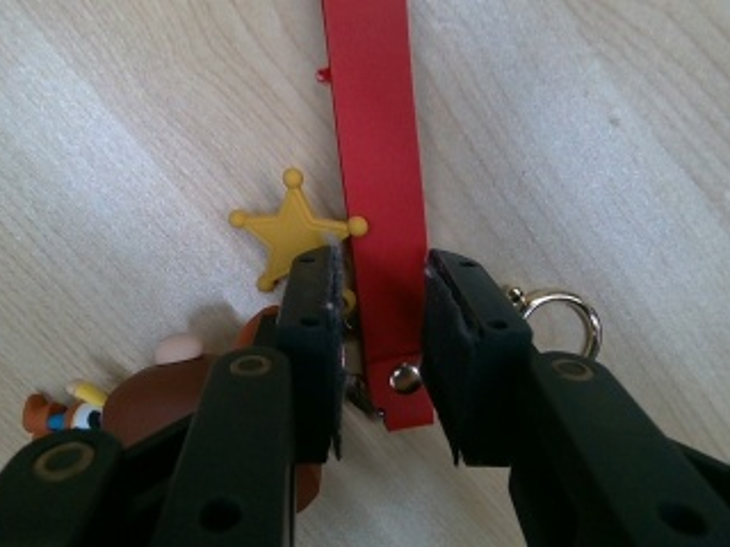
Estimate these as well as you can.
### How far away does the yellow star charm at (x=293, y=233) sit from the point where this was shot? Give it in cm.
It's 11.0 cm away.

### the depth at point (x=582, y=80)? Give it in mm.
Estimated at 112 mm.

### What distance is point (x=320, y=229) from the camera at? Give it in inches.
I'd estimate 3.9 in.

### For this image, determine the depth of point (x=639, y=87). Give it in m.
Maybe 0.113 m.

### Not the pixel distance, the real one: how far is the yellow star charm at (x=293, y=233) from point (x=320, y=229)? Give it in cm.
I'd say 1.3 cm.

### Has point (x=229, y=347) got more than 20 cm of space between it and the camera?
No

